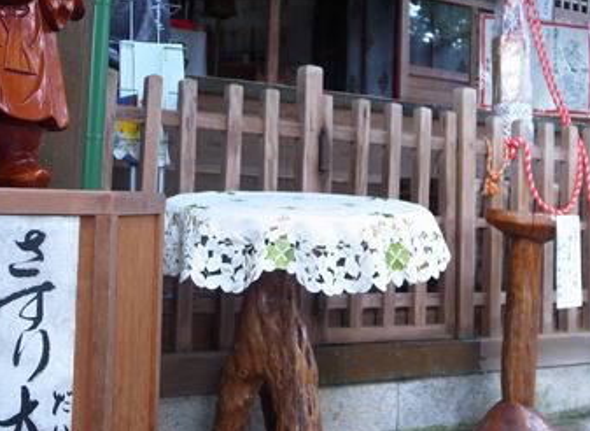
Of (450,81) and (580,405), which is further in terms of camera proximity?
(450,81)

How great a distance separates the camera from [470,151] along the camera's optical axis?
141 inches

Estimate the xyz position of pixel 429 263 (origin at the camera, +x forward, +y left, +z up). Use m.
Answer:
(2.27, -0.44, -0.16)

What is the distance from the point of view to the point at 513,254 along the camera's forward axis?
3.17 m

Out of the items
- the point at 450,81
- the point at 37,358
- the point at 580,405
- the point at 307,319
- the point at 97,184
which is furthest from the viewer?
the point at 450,81

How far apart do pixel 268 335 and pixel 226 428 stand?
393mm

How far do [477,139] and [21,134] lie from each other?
2.63m

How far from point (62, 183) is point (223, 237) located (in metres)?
0.73

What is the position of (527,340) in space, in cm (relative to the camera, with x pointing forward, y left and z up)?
(319, -107, -57)

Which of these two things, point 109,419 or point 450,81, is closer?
point 109,419

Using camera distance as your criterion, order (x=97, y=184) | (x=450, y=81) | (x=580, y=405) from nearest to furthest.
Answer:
(x=97, y=184) → (x=580, y=405) → (x=450, y=81)

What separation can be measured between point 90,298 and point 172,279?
5.25 feet

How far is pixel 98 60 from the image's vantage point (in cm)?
254

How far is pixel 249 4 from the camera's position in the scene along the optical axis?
8669mm

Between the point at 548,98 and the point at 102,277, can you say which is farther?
the point at 548,98

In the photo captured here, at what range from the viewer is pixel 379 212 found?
2169mm

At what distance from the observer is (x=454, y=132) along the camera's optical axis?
3.59m

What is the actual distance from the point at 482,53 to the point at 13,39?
19.2ft

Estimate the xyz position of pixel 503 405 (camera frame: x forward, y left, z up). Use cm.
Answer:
(319, -95, -86)

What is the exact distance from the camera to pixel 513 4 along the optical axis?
5162 mm

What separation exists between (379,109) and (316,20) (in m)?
4.53

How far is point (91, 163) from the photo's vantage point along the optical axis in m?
2.57

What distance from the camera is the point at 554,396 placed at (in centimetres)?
386
